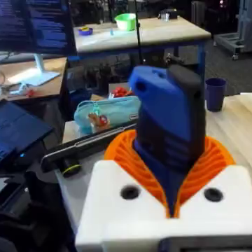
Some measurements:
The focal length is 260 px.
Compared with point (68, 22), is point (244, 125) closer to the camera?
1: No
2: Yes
2

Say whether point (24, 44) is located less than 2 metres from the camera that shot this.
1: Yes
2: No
1

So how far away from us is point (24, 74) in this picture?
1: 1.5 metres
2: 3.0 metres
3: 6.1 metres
1

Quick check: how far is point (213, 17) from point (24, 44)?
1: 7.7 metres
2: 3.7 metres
2

